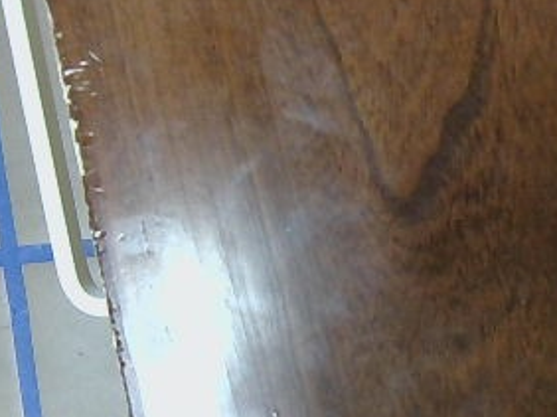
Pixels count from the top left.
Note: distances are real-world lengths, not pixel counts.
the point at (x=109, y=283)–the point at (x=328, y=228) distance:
7.3 cm
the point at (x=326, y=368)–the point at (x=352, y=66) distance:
9.7 cm
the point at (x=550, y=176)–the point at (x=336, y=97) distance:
7.2 cm
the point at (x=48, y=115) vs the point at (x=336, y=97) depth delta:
9.7 cm
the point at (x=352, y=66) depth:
28.8 cm
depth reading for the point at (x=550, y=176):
28.2 cm
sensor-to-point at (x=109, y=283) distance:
30.2 cm
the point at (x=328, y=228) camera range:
29.2 cm
